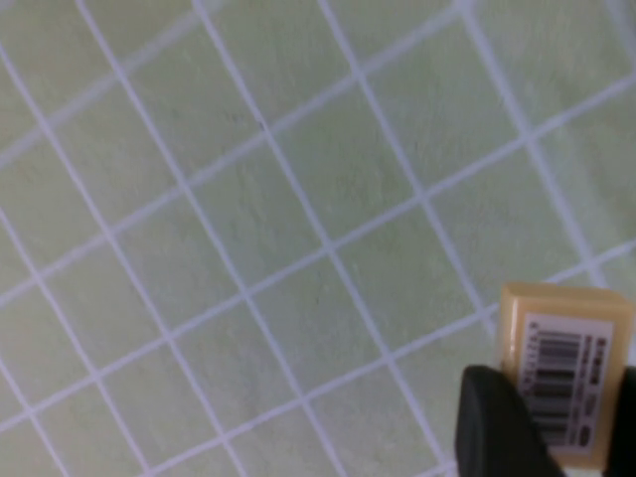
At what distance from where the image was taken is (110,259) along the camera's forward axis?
249mm

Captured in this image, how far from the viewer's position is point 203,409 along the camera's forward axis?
25.5cm

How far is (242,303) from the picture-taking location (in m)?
0.24

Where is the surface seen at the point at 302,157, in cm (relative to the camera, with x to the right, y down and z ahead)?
(-0.3, -3.3, 22.7)

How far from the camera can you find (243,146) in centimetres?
23.0

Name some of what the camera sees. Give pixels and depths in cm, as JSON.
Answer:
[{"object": "eraser", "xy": [563, 371], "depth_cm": 10.6}]

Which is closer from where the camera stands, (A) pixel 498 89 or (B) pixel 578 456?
(B) pixel 578 456

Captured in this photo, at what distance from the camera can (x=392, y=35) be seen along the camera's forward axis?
213 millimetres

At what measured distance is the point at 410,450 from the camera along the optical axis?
9.54 inches

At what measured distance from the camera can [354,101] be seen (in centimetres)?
22.0

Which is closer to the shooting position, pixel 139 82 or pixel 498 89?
pixel 498 89

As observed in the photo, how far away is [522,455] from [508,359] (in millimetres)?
28

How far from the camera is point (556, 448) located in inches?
4.27

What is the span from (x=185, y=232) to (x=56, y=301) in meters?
0.07

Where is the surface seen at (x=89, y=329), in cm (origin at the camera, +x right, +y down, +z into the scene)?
(-9.3, 3.6, 25.6)

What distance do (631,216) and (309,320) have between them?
123 mm

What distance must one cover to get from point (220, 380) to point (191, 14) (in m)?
0.15

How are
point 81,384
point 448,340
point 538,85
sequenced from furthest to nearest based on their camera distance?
point 81,384 → point 448,340 → point 538,85
